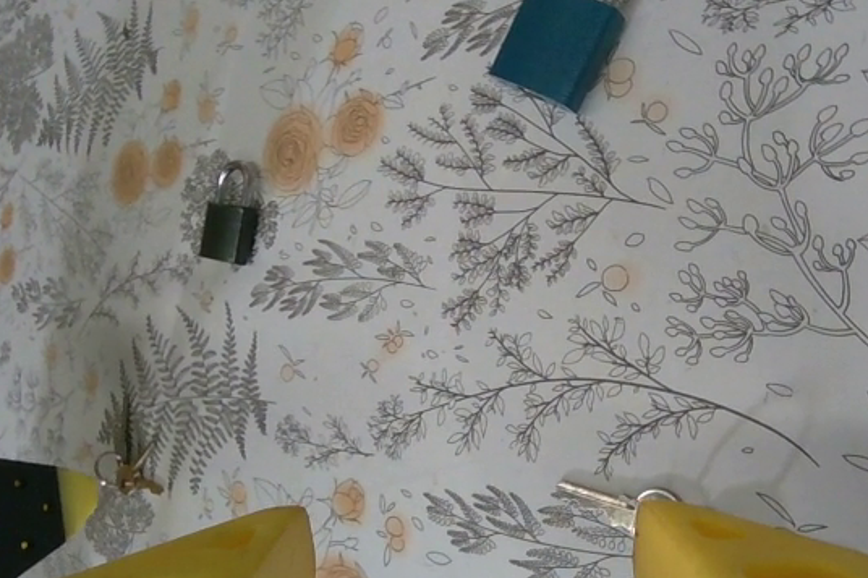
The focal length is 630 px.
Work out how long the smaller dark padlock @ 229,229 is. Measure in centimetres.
roughly 5.2cm
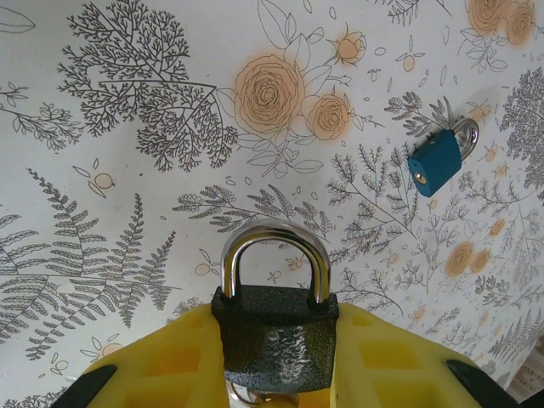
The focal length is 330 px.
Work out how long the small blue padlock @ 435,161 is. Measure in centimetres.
roughly 6.4cm
